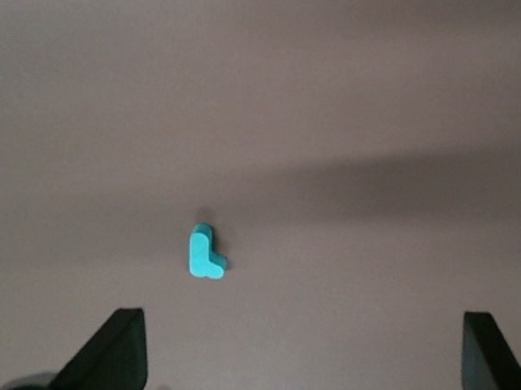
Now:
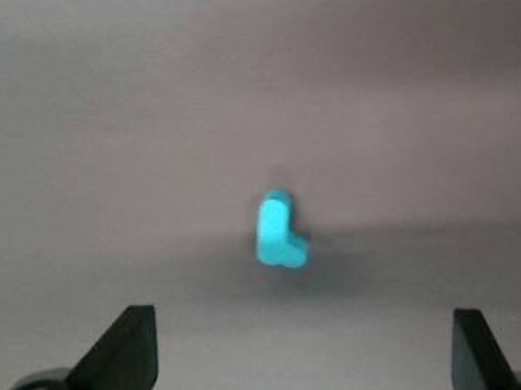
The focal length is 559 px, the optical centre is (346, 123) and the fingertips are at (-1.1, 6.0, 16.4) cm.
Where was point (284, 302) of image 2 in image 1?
[211, 301]
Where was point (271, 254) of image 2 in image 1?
[198, 268]
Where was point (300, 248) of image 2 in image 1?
[220, 265]
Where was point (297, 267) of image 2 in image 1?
[219, 278]
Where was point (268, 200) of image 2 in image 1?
[196, 233]
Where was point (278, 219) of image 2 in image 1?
[203, 245]
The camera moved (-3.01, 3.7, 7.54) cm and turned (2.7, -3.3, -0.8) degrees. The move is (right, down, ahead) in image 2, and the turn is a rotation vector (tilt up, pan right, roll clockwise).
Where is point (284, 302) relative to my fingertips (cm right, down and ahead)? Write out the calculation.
In image 1: (211, 301)
Lens distortion: small
Corrected for the turn = (211, 301) rotated by (-2.7, 3.3, 0.8) degrees = (240, 326)
Shift in x = 240 − 284 = -44 px
Pixels from centre = 240 − 346 = -106 px
Depth = (focal length × move right − pixels from centre × move ahead) / shift = (559 × (-3.01) − (-106) × 7.54) / (-44) = (-1682.59 − (-799.24)) / (-44) = -883.35 / (-44) = 20.1 cm
Right of the camera = (x − centre x) × depth / focal length = (284 − 346) × 20.1 / 559 = -2.2 cm
Down from the camera = (y − centre y) × depth / focal length = (302 − 123) × 20.1 / 559 = 6.4 cm
Offset = (right, down, depth) − fingertips = (-2.2, 6.4, 20.1) − (-1.1, 6.0, 16.4) = (-1.1, 0.4, 3.7) cm
If I closed now, would that point be between the fingertips? no
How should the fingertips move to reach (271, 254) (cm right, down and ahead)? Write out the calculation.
In image 1: (198, 268)
Lens distortion: small
Corrected for the turn = (198, 268) rotated by (-2.7, 3.3, 0.8) degrees = (228, 292)
Shift in x = 228 − 271 = -43 px
Pixels from centre = 228 − 346 = -118 px
Depth = (focal length × move right − pixels from centre × move ahead) / shift = (559 × (-3.01) − (-118) × 7.54) / (-43) = (-1682.59 − (-889.72)) / (-43) = -792.87 / (-43) = 18.4 cm
Right of the camera = (x − centre x) × depth / focal length = (271 − 346) × 18.4 / 559 = -2.5 cm
Down from the camera = (y − centre y) × depth / focal length = (254 − 123) × 18.4 / 559 = 4.3 cm
Offset = (right, down, depth) − fingertips = (-2.5, 4.3, 18.4) − (-1.1, 6.0, 16.4) = (-1.4, -1.7, 2.0) cm
If I closed now, would that point be between the fingertips? no
